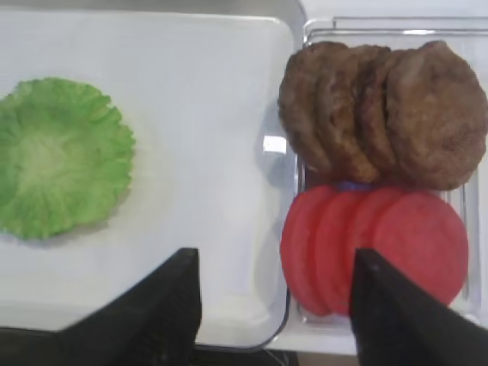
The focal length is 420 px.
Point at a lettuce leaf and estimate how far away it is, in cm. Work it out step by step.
Position in the image: (60, 155)
Opposite edges: (67, 80), (67, 233)
Size in the image = 233 - 80 = 153 px
Real size ~ 10.7 cm
Distance = focal length * real size / size in the image = 420 * 10.7 / 153 = 29.4 cm
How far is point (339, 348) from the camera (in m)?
0.291
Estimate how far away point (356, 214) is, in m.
0.252
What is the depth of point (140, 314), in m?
0.080
